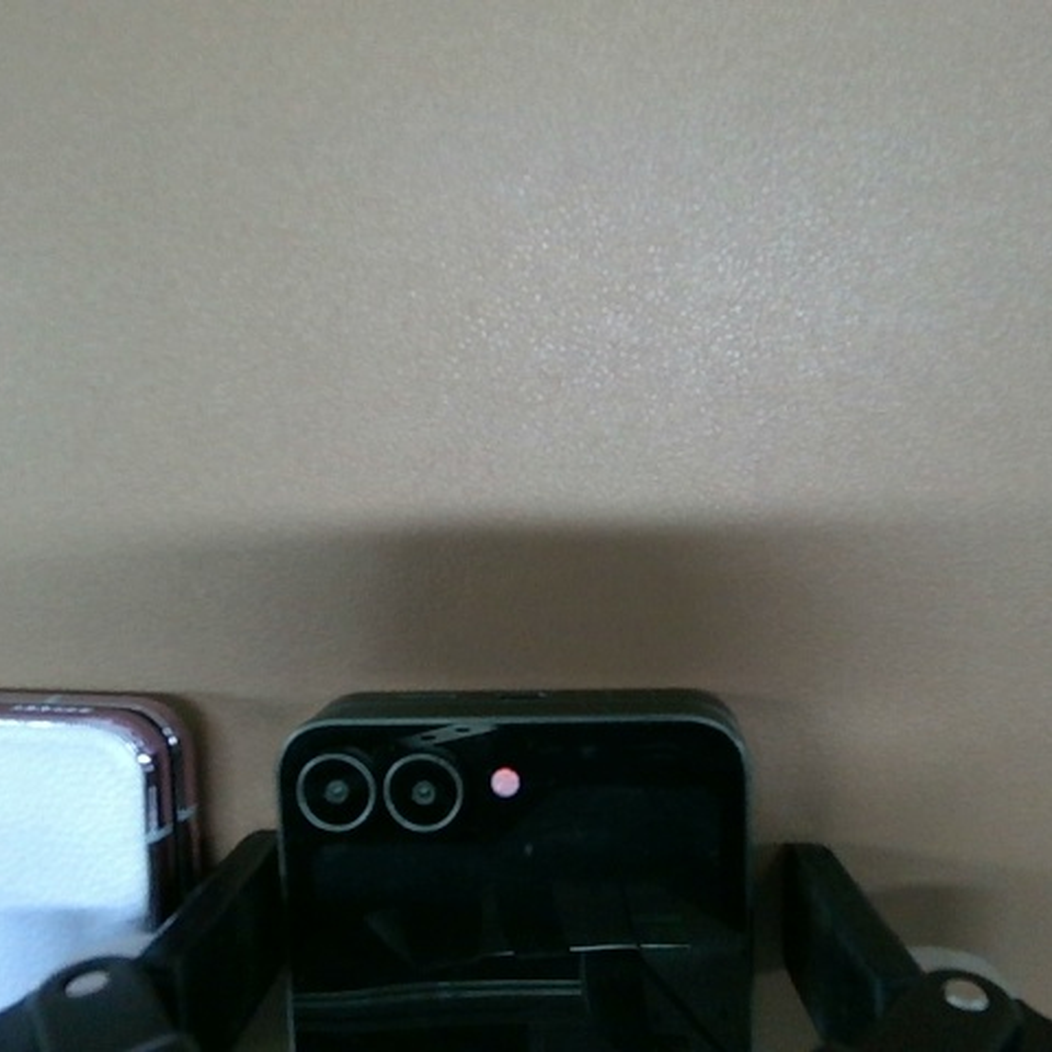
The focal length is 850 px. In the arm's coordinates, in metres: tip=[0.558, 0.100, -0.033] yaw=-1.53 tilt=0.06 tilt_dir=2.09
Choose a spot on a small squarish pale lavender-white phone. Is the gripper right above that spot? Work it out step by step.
Small squarish pale lavender-white phone: pixel (16, 833)
Going straight down, the gripper lands at: (541, 856)
Error right in the image ~ -0.075 m
Error up in the image ~ 0.022 m
Image right, in the arm's axes = (cos(yaw), sin(yaw)) = (cos(-1.53), sin(-1.53)) = (0.041, -0.999)
Image up, in the arm's axes = (-sin(yaw), cos(yaw)) = (0.999, 0.041)
Move = error right * image right + error up * image up = -0.075 * (0.041, -0.999) + 0.022 * (0.999, 0.041) = (0.019, 0.076) m
New position = tip + move = (0.558, 0.100) + (0.019, 0.076) = (0.577, 0.176) m
Distance to move = sqrt(0.019**2 + 0.076**2) = 0.078 m
Lined up (within 0.02 m)? 0.078 >= 0.02, so no
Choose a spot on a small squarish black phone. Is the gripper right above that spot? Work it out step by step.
Small squarish black phone: pixel (518, 866)
Going straight down, the gripper lands at: (541, 856)
Error right in the image ~ 0.002 m
Error up in the image ~ 0.018 m
Image right, in the arm's axes = (cos(yaw), sin(yaw)) = (cos(-1.53), sin(-1.53)) = (0.041, -0.999)
Image up, in the arm's axes = (-sin(yaw), cos(yaw)) = (0.999, 0.041)
Move = error right * image right + error up * image up = 0.002 * (0.041, -0.999) + 0.018 * (0.999, 0.041) = (0.018, -0.001) m
New position = tip + move = (0.558, 0.100) + (0.018, -0.001) = (0.576, 0.099) m
Distance to move = sqrt(0.018**2 + (-0.001)**2) = 0.018 m
Lined up (within 0.02 m)? 0.018 < 0.02, so yes
